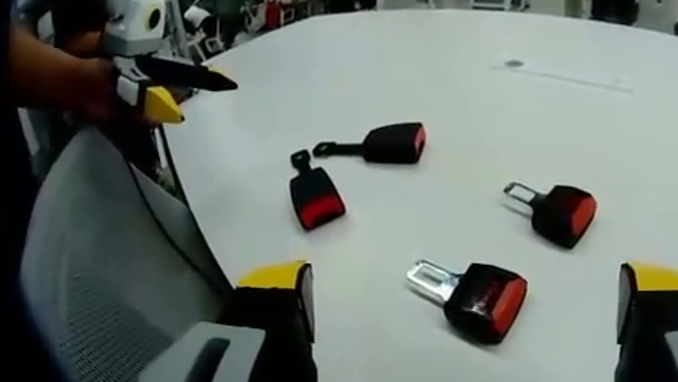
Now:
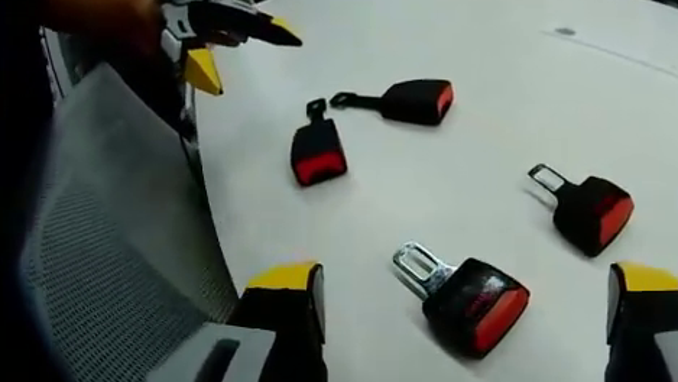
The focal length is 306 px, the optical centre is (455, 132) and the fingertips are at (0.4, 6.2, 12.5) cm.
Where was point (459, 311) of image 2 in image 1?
[474, 308]
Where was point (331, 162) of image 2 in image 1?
[331, 205]
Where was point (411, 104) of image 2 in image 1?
[390, 147]
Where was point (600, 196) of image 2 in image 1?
[567, 199]
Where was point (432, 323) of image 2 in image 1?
[453, 322]
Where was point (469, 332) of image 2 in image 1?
[485, 322]
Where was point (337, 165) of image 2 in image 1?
[337, 207]
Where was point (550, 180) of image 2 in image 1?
[522, 194]
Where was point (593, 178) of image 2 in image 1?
[558, 187]
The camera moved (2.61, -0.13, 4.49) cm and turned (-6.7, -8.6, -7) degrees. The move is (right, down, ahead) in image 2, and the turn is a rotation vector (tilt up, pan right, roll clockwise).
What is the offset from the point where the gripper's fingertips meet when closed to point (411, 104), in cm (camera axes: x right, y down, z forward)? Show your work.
Match in image 1: (390, 147)
Lens distortion: small
With the camera's turn undone = (390, 147) rotated by (6.7, 8.6, 7) degrees = (438, 106)
Parallax in x = 438 − 411 = 27 px
Pixels from centre = 438 − 455 = -17 px
Depth = (focal length × move right − pixels from centre × move ahead) ÷ parallax = (306 × 2.61 − (-17) × 4.49) ÷ 27 = (798.66 − (-76.33)) ÷ 27 = 874.99 ÷ 27 = 32.4 cm
Right of the camera = (x − centre x) × depth ÷ focal length = (411 − 455) × 32.4 ÷ 306 = -4.7 cm
Down from the camera = (y − centre y) × depth ÷ focal length = (104 − 132) × 32.4 ÷ 306 = -3.0 cm
From the fingertips = (right, down, depth) − fingertips = (-4.7, -3.0, 32.4) − (0.4, 6.2, 12.5) = (-5.1, -9.2, 19.9) cm
Is that point where the fingertips would close? no
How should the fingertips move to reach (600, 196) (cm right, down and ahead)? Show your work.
Match in image 1: (567, 199)
Lens distortion: large, but it has little effect on this depth
With the camera's turn undone = (567, 199) rotated by (6.7, 8.6, 7) degrees = (612, 182)
Parallax in y = 182 − 196 = -14 px
Pixels from centre = 182 − 132 = 50 px
Depth = (focal length × move down − pixels from centre × move ahead) ÷ parallax = (306 × (-0.13) − 50 × 4.49) ÷ (-14) = (-39.78 − 224.5) ÷ (-14) = -264.28 ÷ (-14) = 18.9 cm
Right of the camera ≈ 9.9 cm
Down from the camera ≈ 4.3 cm
From the fingertips = (right, down, depth) − fingertips = (9.9, 4.3, 18.9) − (0.4, 6.2, 12.5) = (9.5, -1.9, 6.4) cm
Is that point where the fingertips would close? no
